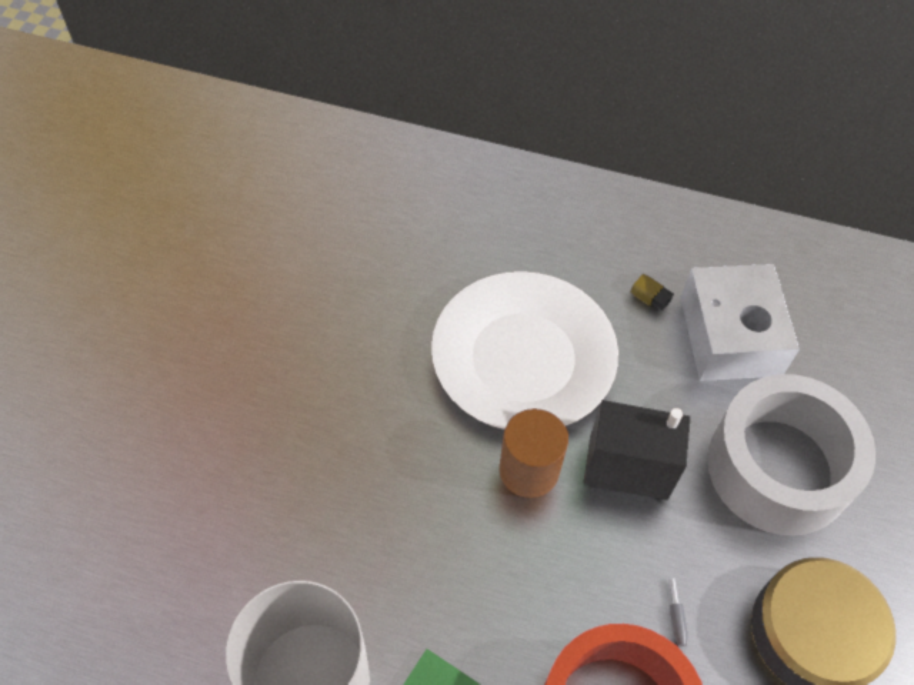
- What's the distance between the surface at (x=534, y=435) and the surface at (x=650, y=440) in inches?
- 3.1 in
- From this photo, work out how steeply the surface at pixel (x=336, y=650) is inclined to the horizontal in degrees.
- 0°
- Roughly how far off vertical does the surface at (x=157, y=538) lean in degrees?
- 90°
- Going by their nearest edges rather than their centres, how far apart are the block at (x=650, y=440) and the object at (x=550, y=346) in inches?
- 0.4 in
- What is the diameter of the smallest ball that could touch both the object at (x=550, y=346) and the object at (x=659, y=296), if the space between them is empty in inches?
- 1.5 in
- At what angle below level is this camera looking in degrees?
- 59°
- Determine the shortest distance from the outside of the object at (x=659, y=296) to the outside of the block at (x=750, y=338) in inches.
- 0.3 in
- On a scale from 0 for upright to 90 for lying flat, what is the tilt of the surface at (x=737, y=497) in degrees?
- 0°
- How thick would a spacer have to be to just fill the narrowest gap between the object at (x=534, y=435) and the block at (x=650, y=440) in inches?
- 0.7 in
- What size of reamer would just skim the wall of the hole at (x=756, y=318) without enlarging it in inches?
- 1.0 in
